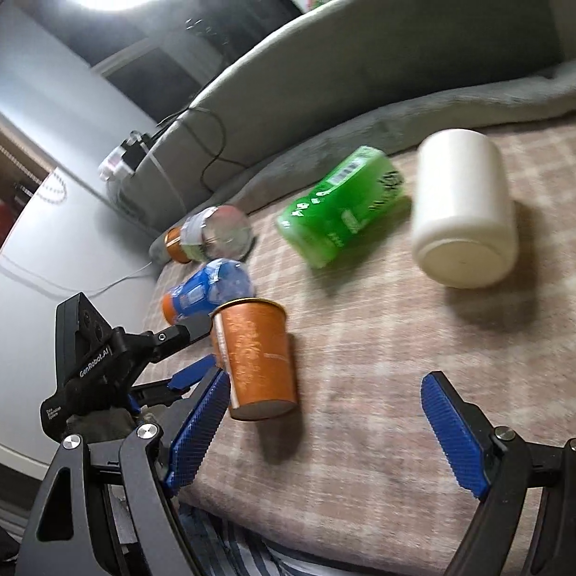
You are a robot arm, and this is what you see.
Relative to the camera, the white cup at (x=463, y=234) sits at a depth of 14 centimetres.
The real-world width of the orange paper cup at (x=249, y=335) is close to 6 centimetres.
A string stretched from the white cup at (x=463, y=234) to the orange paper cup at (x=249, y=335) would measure 16 centimetres.
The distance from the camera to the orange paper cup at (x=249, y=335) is 21 centimetres.
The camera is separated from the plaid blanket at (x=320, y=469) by 18 centimetres.
